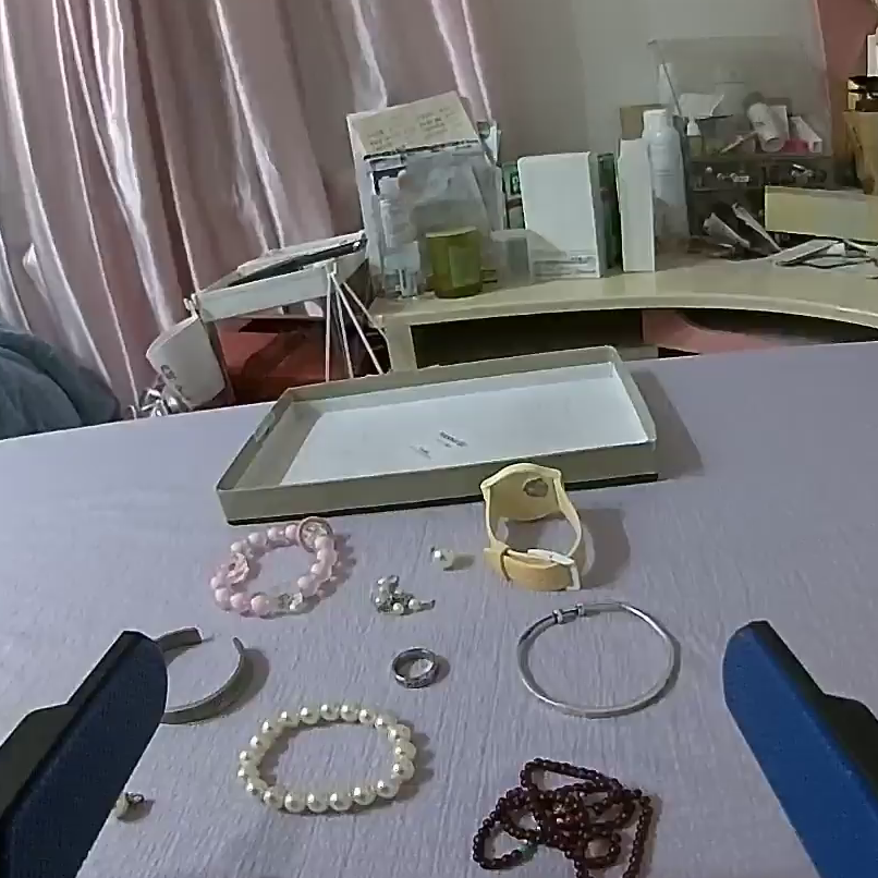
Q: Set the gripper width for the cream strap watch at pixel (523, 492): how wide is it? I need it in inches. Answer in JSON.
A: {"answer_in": 2.2}
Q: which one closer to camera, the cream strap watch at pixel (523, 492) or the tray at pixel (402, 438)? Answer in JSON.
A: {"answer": "cream strap watch"}
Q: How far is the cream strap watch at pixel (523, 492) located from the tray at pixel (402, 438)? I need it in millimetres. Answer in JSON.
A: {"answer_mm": 173}
